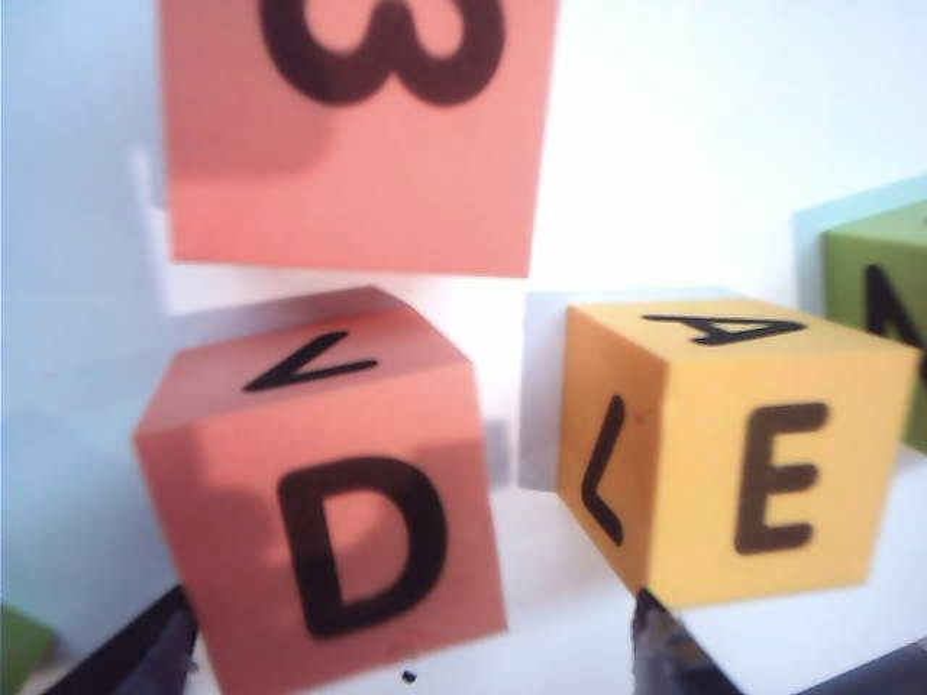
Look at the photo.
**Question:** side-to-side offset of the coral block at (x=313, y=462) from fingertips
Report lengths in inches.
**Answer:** 0.6 in left

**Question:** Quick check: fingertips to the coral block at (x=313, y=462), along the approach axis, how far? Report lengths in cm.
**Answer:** 1.5 cm

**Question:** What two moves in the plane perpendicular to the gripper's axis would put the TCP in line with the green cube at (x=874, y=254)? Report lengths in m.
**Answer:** 0.099 m right, 0.025 m up

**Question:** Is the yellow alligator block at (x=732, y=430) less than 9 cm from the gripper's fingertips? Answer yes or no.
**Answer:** yes

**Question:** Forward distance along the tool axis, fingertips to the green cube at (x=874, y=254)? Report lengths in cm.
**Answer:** 7.9 cm

